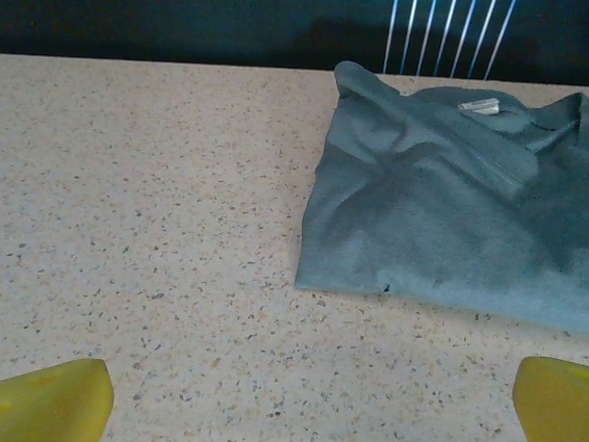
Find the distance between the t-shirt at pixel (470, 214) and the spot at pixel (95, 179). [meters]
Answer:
roughly 0.276 m
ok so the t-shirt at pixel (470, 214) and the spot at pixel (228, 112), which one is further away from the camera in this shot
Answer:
The spot at pixel (228, 112) lies farther out.
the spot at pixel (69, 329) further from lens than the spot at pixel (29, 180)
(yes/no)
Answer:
No
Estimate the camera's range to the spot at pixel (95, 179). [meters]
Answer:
Roughly 0.323 m.
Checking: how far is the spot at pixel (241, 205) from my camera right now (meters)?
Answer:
Maybe 0.304 m.
